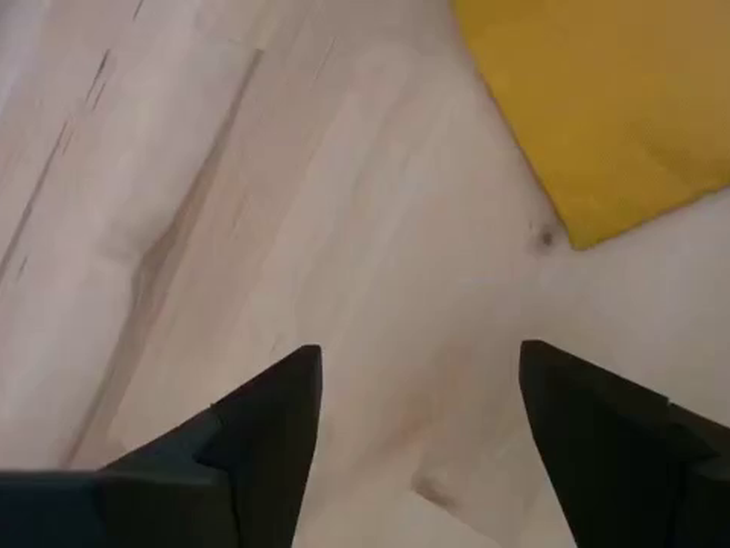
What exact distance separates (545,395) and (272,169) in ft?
0.475

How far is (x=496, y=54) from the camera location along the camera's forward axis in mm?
175

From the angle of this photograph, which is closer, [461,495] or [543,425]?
[543,425]

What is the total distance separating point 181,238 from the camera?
0.209m

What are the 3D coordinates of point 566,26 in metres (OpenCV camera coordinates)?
(0.070, -0.086, 0.169)

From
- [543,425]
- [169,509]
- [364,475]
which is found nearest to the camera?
[169,509]

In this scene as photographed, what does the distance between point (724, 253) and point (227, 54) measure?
0.203 meters

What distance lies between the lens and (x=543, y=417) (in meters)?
0.092

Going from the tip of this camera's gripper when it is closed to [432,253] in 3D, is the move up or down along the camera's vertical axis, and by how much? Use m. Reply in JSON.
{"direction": "up", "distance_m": 0.027}

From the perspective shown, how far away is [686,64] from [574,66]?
1.35 inches

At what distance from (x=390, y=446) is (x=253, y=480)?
0.374 ft

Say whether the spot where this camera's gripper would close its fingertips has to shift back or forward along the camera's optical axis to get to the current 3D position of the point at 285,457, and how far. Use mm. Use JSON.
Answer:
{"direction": "back", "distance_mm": 30}

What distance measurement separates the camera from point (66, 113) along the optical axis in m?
0.239

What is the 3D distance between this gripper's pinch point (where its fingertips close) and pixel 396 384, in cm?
6.7

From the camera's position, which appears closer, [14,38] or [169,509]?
[169,509]

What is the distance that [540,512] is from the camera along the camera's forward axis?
0.503 ft

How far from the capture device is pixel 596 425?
2.92 inches

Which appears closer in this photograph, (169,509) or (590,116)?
(169,509)

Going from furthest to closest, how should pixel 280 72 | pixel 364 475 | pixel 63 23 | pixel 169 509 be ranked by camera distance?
pixel 63 23, pixel 280 72, pixel 364 475, pixel 169 509

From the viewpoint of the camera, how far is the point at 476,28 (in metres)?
0.179

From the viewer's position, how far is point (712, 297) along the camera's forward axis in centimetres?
14.6

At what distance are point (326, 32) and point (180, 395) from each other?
15.8 cm

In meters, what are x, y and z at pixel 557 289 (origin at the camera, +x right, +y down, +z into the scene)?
(0.064, 0.005, 0.160)

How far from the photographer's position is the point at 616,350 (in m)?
0.153

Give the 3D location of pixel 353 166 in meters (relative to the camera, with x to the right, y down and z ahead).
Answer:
(-0.004, -0.041, 0.189)

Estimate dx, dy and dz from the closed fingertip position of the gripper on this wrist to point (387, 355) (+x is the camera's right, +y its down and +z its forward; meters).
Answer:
(-0.005, 0.009, 0.066)

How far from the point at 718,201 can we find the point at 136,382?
224 mm
